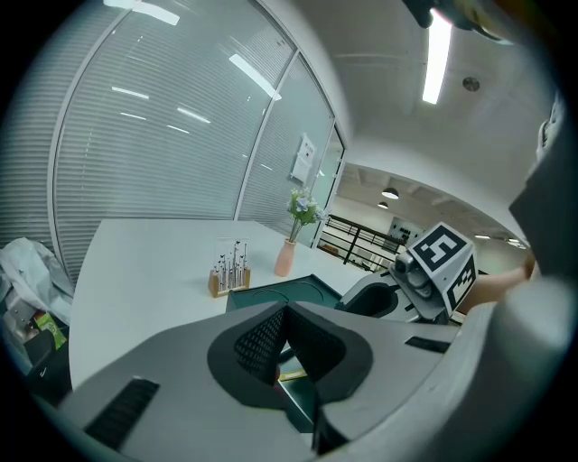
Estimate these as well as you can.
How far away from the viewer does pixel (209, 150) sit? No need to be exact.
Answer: 0.66 m.
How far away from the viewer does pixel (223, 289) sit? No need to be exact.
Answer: 0.31 m.
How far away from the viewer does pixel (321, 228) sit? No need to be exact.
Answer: 2.88 m.
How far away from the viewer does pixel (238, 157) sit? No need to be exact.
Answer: 0.83 m.
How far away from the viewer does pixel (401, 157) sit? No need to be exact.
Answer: 2.03 m.
